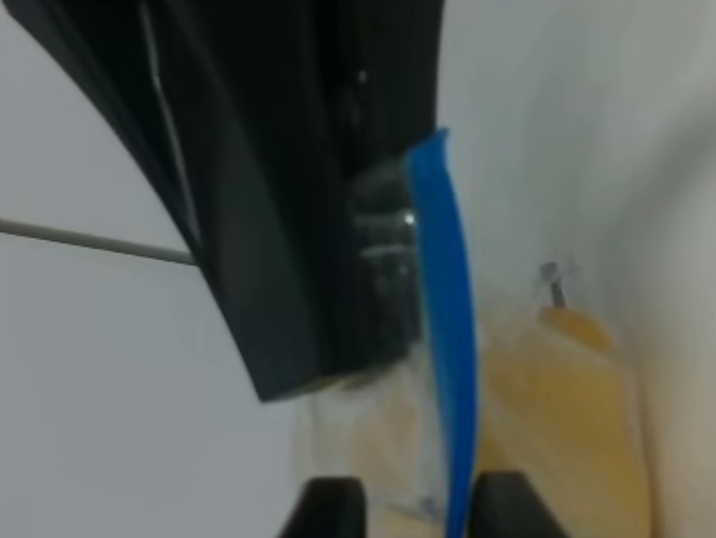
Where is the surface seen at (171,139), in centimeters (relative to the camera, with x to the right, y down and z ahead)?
(-2.4, -1.7, 14.6)

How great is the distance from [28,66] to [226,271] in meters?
0.415

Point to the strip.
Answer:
[438, 298]

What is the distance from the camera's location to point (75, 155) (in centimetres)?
52.2

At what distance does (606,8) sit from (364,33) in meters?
0.259

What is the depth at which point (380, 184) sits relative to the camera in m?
0.129

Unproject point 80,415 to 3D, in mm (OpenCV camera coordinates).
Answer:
(-125, 66, 503)

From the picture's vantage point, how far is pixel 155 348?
0.524m

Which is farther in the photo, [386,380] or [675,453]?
[675,453]

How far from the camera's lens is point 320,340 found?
128 mm

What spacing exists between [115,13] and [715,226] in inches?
6.85

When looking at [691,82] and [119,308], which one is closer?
[691,82]

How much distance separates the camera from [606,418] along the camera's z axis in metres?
0.270

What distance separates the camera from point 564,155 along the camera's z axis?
14.82 inches

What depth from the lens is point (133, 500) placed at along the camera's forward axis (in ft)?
1.655

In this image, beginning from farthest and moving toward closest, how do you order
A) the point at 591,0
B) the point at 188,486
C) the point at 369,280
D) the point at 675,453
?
the point at 188,486 → the point at 591,0 → the point at 675,453 → the point at 369,280

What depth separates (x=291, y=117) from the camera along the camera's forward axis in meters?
0.128

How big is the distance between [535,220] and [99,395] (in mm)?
230
